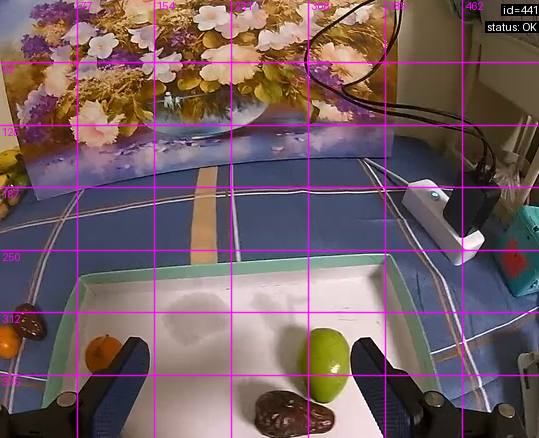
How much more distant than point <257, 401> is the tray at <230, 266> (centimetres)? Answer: 7.4 centimetres.
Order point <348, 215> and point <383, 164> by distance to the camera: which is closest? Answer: Point <348, 215>.
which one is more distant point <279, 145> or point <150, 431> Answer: Point <279, 145>.
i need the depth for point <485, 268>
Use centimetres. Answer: 26.6 centimetres.
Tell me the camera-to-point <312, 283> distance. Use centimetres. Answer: 25.0 centimetres.
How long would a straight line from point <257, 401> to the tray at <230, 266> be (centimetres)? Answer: 11.2 centimetres.
